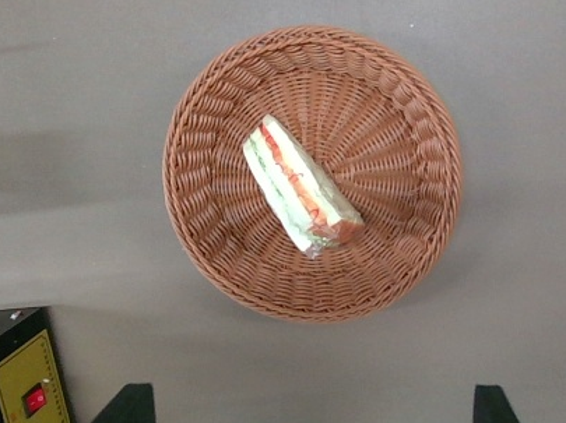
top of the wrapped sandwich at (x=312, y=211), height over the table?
12.3 cm
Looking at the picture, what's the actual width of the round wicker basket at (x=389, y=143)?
29.1 cm
